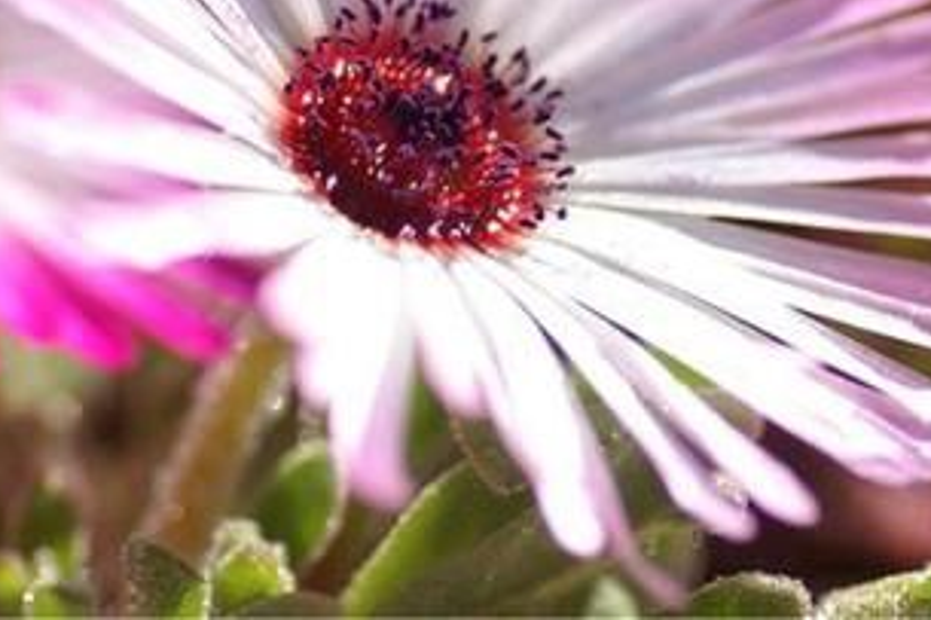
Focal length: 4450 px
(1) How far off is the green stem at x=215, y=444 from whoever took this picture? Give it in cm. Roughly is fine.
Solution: Approximately 16cm
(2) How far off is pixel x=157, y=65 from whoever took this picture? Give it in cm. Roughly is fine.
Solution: Approximately 14cm
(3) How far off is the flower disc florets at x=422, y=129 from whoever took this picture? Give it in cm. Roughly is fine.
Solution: Approximately 16cm
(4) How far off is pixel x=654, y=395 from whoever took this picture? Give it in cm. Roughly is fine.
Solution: Approximately 13cm
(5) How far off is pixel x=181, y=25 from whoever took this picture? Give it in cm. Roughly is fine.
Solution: Approximately 14cm
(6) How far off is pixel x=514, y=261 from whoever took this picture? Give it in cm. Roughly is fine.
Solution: Approximately 15cm
